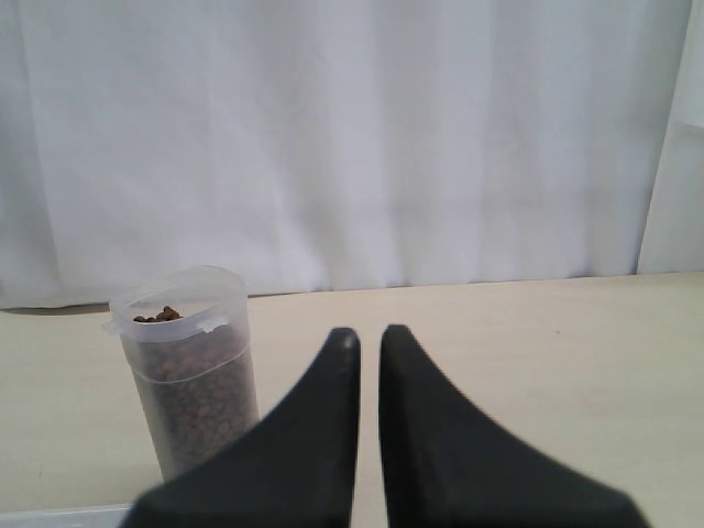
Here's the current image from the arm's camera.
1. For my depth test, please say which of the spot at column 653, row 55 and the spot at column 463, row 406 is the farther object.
spot at column 653, row 55
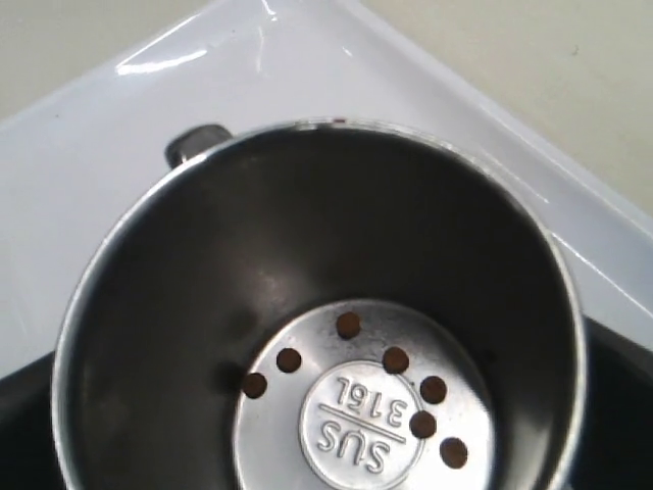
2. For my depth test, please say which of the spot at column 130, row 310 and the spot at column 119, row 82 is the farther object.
spot at column 119, row 82
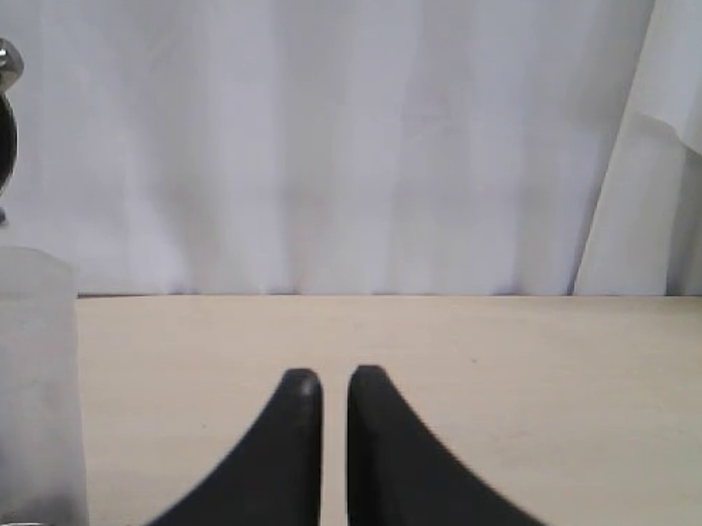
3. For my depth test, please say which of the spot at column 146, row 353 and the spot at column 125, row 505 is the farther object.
spot at column 146, row 353
